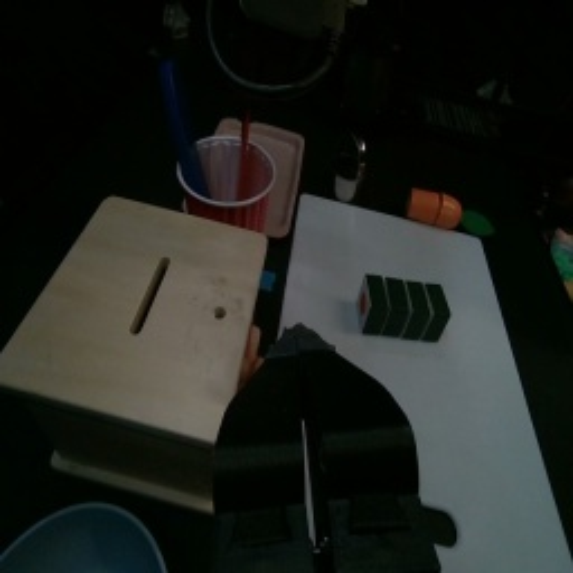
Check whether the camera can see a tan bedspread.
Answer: no
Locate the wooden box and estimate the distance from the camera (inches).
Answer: (126,316), 10 inches
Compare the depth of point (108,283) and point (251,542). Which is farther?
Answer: point (108,283)
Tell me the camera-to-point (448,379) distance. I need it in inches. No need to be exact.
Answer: ~15 inches
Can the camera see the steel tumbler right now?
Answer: no
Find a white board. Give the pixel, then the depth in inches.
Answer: (480,437), 14 inches
